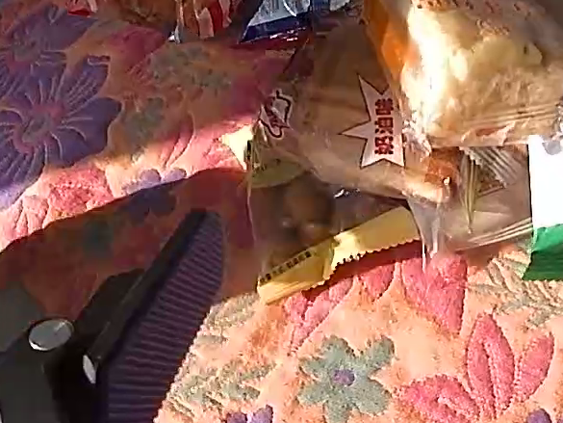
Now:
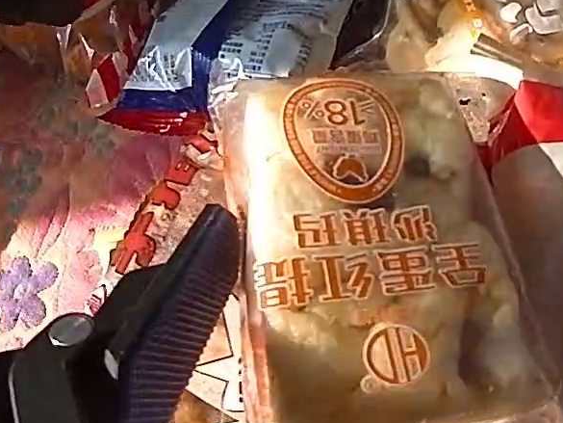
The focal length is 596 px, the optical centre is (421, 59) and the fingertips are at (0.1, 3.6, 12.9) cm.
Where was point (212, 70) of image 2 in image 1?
[322, 1]
